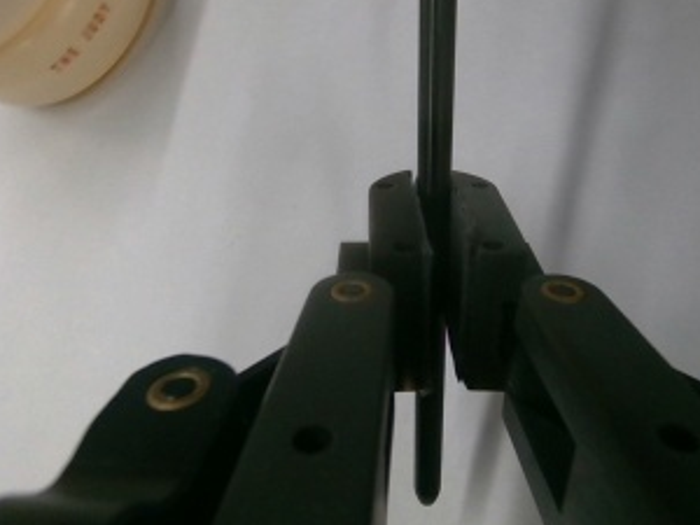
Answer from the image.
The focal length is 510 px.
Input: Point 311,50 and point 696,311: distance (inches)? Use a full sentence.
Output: The Euclidean distance from point 311,50 to point 696,311 measures 5.6 in.
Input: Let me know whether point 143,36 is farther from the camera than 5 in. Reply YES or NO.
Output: YES.
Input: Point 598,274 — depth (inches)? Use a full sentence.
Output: The image puts point 598,274 at a depth of 4.9 in.
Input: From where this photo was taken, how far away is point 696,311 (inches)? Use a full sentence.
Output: From the lens, point 696,311 is about 4.4 in away.
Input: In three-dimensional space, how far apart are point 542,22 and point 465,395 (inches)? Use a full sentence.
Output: The direct distance between point 542,22 and point 465,395 works out to 4.3 in.
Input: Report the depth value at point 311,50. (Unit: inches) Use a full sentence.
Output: Measured from the camera, point 311,50 is 6.9 in away.
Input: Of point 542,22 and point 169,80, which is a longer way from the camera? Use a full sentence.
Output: Depth comparison of point 542,22 and point 169,80: the farther is point 169,80.
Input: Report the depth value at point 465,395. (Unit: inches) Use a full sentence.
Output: The scene depth at point 465,395 is 5.2 in.
